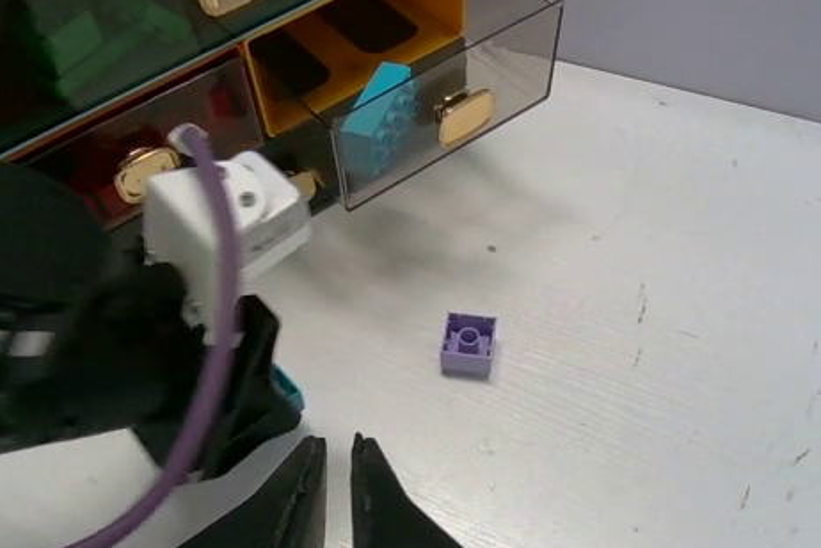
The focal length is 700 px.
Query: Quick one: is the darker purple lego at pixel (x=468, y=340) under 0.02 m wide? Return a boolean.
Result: False
